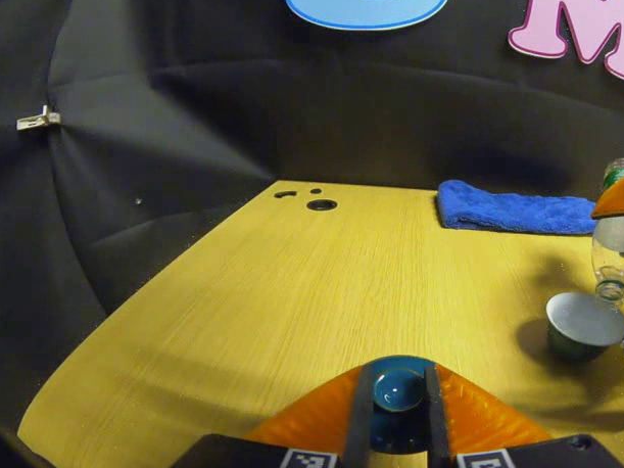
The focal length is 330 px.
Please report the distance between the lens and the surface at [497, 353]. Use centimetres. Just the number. 22.6
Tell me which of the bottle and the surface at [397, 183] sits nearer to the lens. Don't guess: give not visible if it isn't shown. bottle
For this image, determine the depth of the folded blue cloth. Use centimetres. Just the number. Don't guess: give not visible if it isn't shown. 49.9
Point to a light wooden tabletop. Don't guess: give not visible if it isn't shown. [269, 308]
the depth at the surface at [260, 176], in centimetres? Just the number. 70.1
